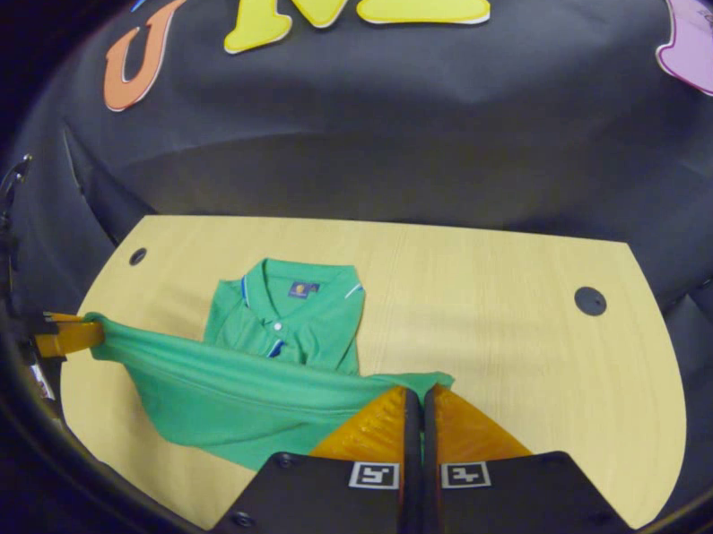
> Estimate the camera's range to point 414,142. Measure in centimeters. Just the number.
33.3
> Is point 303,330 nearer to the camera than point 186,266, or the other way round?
point 303,330
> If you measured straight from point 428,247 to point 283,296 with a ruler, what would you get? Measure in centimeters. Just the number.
21.6
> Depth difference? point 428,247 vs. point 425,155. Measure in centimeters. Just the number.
7.1
